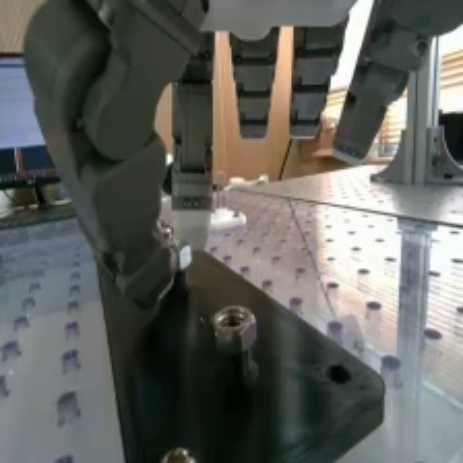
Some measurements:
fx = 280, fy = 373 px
true width of the larger nut @ [234, 329]:
11 mm
the larger nut @ [234, 329] depth:
79 mm
